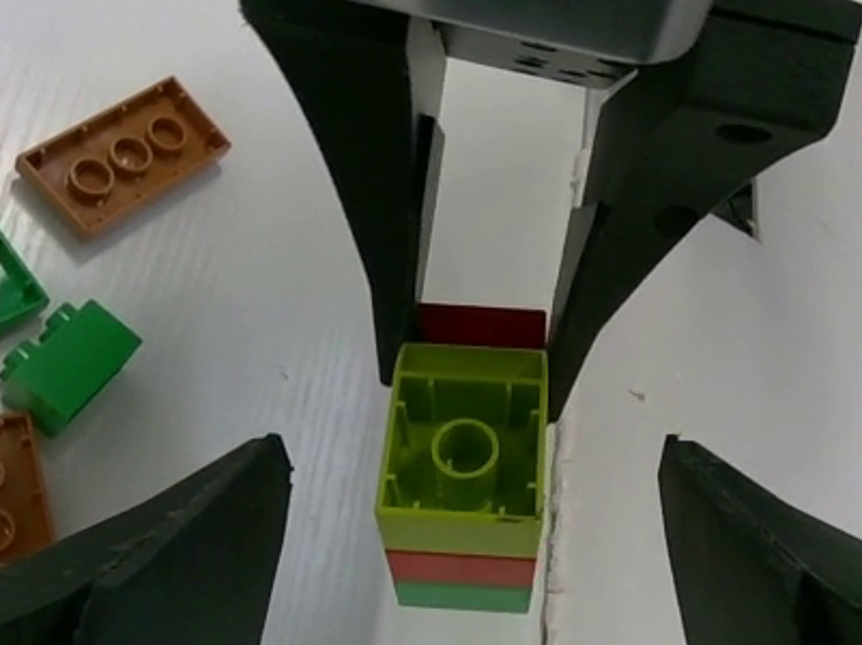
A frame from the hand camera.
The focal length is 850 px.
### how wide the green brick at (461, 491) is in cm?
3.1 cm

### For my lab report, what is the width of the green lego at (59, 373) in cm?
2.2 cm

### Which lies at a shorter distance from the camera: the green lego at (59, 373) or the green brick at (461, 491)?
The green brick

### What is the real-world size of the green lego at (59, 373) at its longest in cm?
3.7 cm

